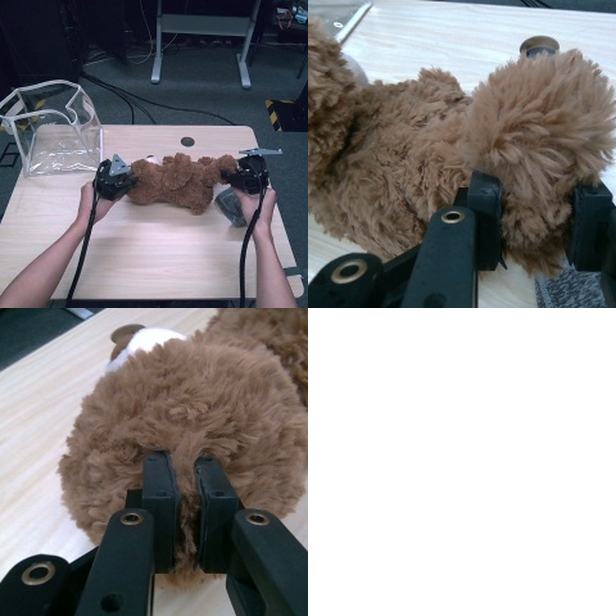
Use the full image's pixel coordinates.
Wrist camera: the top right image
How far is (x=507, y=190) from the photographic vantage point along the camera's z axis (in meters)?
0.088

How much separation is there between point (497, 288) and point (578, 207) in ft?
0.529

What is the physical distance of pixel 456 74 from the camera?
1.161 ft

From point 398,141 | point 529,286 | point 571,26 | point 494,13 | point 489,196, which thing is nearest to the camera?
point 489,196

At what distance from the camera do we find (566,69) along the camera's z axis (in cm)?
8.7

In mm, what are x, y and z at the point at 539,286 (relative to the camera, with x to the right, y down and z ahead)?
(55, 93, 189)

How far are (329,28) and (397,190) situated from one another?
0.434 metres

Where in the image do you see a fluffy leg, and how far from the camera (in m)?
(546, 128), 0.084 m

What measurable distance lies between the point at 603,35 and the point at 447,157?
31.3 cm

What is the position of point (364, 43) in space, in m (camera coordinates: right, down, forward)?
(-0.142, -0.166, 0.440)

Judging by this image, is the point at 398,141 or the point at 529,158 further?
the point at 398,141

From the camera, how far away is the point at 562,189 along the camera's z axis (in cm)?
8.3

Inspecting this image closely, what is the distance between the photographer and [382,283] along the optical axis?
0.065m

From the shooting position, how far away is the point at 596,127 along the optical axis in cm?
8.4

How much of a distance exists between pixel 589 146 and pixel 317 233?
27.6 centimetres

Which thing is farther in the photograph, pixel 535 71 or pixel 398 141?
pixel 398 141

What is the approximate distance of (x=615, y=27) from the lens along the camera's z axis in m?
0.332

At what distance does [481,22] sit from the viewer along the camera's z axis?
40.1 cm
